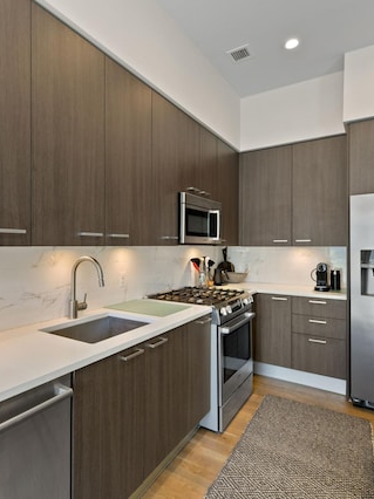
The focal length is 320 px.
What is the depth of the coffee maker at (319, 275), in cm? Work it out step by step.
Edges: (319, 262), (321, 291)
Real size ~ 30.5 cm
Size in the image = sqrt((321 - 319)**2 + (291 - 262)**2) = 29 px
Depth = focal length * real size / size in the image = 320 * 30.5 / 29 = 336.6 cm
